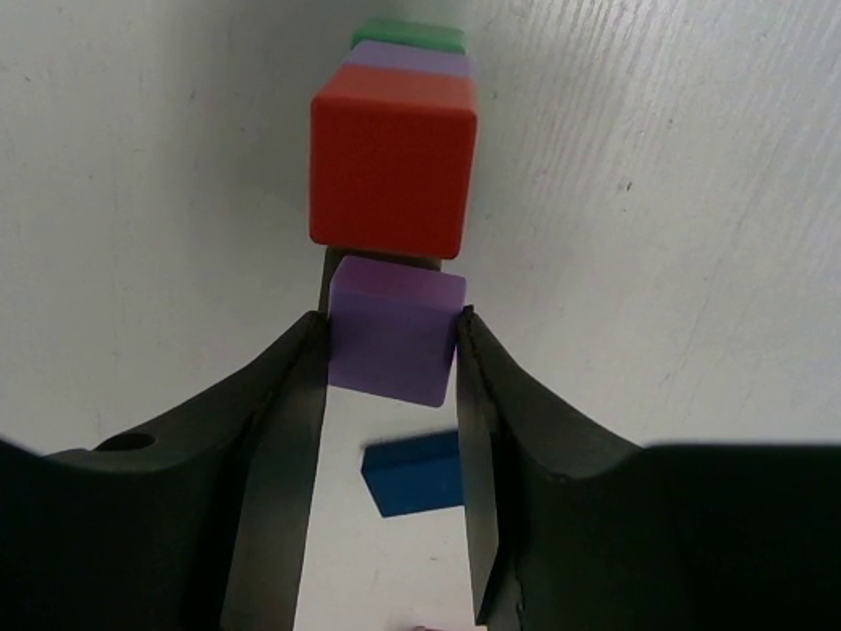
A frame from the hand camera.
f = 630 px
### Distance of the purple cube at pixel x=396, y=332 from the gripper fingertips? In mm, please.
About 6 millimetres straight-line.

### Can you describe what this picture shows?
A dark gripper holds a purple block beside a stack of coloured blocks with a red one on top, and a blue block lies on the pale surface below.

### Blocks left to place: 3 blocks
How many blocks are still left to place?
There are 3 blocks left to place.

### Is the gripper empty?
No, it isn't.

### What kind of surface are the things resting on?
A pale, whitish surface.

